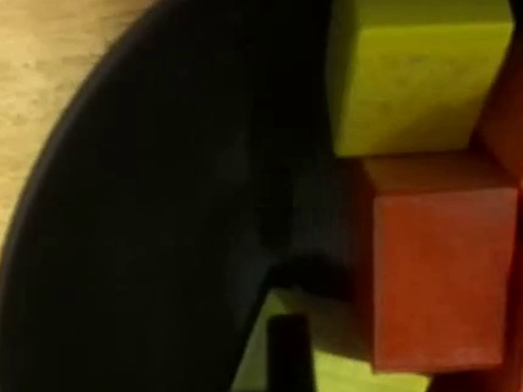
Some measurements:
Does the red block located at (442, 277) have a width larger than 4 centimetres?
No
Which way, right or left, should the red block located at (442, 277) be shifted to be centred horizontally in the image?
Left
